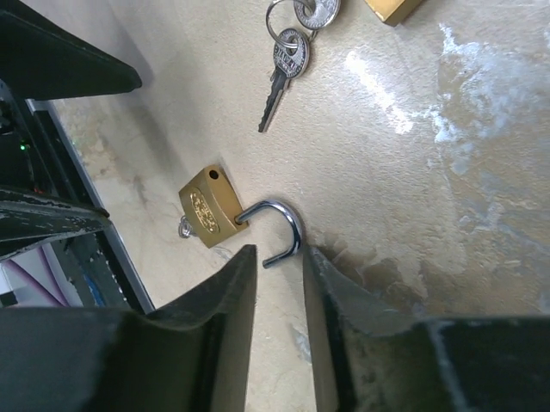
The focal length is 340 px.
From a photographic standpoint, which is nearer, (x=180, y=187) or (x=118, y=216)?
(x=180, y=187)

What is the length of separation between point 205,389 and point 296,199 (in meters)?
0.10

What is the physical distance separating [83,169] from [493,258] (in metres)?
0.33

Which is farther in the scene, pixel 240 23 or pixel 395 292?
pixel 240 23

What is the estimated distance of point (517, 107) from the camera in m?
0.09

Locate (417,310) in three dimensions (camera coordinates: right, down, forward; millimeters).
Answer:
(53, 39, 123)

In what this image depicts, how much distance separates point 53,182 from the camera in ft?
1.11

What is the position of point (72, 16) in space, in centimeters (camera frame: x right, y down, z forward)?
(-15.1, -14.1, 25.5)

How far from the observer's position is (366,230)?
13.0 cm

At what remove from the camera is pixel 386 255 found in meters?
0.13

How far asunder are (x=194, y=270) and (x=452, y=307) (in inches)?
6.13

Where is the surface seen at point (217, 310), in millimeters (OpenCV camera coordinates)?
(-13, 24, 77)

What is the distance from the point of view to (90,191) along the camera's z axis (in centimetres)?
31.1

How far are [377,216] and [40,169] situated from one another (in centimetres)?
35.8

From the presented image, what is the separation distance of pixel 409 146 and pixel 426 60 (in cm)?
2.7

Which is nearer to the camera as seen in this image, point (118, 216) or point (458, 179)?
point (458, 179)

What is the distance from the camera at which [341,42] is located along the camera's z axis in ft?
0.39

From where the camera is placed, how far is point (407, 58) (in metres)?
0.11

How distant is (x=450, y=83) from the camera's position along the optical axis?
3.92 inches

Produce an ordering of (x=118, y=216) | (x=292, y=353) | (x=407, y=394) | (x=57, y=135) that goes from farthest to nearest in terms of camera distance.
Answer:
(x=57, y=135), (x=118, y=216), (x=292, y=353), (x=407, y=394)

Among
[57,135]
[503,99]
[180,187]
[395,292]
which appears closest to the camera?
[503,99]

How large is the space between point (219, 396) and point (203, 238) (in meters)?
0.12

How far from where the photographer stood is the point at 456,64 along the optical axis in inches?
3.83
